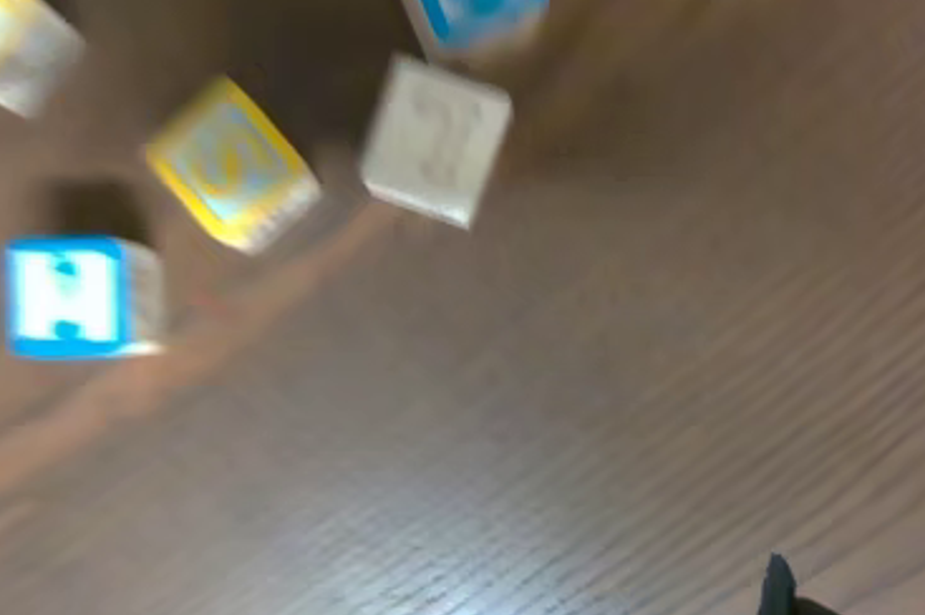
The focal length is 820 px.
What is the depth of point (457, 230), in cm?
23.6
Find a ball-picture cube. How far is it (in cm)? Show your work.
Pixel: (81, 281)
Endpoints: (85, 238), (85, 359)
Size in the image = 359 − 238 = 121 px
Actual size ≈ 3.1 cm
Depth = focal length × actual size / size in the image = 820 × 3.1 / 121 = 21.0 cm
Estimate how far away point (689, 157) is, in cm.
23.2
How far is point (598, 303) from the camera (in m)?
0.236
